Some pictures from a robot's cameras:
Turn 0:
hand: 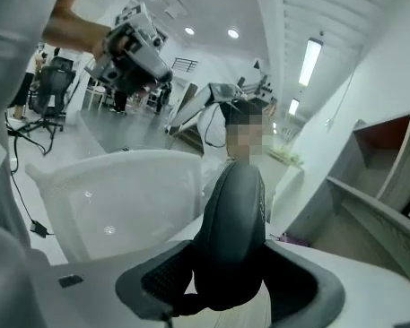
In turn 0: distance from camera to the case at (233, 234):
8.1 cm
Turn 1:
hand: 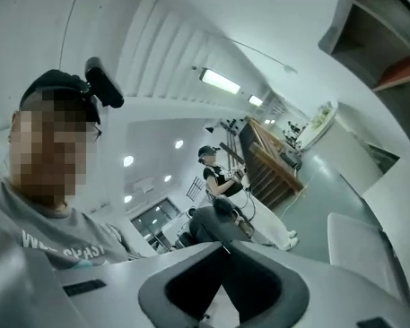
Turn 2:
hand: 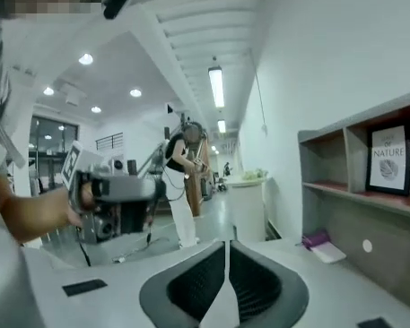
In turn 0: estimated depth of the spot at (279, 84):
293.1 cm
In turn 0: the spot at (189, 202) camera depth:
46.5 cm
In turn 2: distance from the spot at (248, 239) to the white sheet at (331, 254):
84.8 cm
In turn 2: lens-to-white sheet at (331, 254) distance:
37.1 cm
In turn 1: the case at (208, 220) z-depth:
14.6 cm
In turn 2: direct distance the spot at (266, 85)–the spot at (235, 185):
115.0 cm
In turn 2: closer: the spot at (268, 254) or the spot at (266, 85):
the spot at (268, 254)
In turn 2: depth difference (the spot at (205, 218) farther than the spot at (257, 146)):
49.6 cm
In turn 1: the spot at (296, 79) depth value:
126.2 cm
